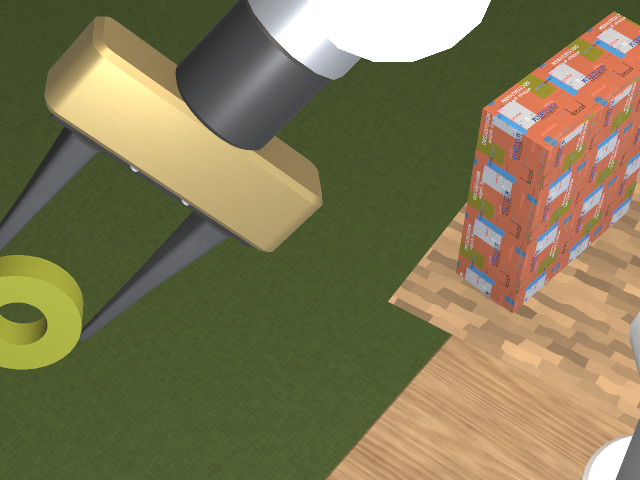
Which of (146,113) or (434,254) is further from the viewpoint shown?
(434,254)

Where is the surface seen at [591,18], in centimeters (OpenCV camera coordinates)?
(52.2, -42.6, 239.5)

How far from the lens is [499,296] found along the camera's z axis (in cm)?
106.9

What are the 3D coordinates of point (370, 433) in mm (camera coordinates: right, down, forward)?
(40, 154, 988)

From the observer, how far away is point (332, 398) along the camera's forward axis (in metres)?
1.80

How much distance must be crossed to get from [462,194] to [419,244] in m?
0.14

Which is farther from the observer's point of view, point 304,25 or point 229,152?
point 229,152

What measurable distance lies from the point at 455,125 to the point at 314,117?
9.78 inches

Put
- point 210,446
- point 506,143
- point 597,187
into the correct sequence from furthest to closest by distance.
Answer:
point 210,446 → point 597,187 → point 506,143

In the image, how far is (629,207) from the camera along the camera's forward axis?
3.793ft

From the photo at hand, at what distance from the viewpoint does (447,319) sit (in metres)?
1.06

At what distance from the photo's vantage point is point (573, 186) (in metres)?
1.00

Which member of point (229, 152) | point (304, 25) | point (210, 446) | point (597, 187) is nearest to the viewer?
point (304, 25)

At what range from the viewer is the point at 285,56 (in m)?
0.60

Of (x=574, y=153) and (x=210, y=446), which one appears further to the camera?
(x=210, y=446)

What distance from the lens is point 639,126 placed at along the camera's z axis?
1.04 metres

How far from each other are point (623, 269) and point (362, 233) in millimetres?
933

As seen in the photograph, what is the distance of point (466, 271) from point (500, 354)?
0.08 meters

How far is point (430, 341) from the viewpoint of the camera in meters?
1.88

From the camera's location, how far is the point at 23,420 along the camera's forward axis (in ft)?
5.80

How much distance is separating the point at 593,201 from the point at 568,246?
4.6cm

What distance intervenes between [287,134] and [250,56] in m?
1.56

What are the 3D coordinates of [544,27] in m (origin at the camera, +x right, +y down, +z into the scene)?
(0.428, -0.405, 2.374)
